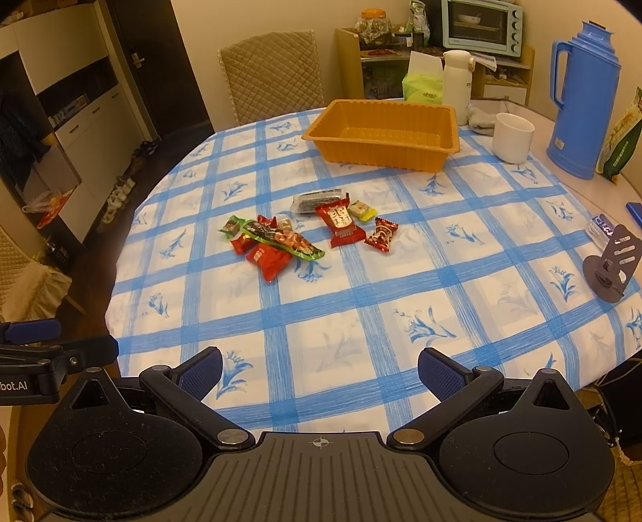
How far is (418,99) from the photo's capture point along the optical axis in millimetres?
642

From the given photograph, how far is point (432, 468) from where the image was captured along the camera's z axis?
47 millimetres

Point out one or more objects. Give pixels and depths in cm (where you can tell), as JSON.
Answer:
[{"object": "empty orange tray", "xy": [385, 135]}, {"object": "grey phone stand", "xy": [611, 262]}, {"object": "long green packet", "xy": [280, 239], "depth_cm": 38.7}, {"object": "blue thermos", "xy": [584, 96]}]

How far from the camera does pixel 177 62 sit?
7.204 ft

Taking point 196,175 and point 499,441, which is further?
point 196,175

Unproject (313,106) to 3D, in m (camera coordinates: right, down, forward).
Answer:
(-0.039, -0.799, 1.238)

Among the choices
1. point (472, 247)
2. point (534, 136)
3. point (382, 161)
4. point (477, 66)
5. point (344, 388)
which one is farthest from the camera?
point (477, 66)

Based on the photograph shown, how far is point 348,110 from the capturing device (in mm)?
599

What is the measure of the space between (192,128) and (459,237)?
3.323 m

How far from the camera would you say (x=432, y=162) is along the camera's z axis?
45.9 centimetres

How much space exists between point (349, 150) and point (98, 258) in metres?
2.028

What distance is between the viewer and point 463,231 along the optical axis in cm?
39.5

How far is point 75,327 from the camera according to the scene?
4.446ft

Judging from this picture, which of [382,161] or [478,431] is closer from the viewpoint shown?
[478,431]

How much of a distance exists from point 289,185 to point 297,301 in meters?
0.244

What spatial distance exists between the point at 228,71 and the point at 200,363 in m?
1.371

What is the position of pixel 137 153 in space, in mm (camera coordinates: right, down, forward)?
(-1867, -1252, 2431)

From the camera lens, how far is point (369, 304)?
34.7cm
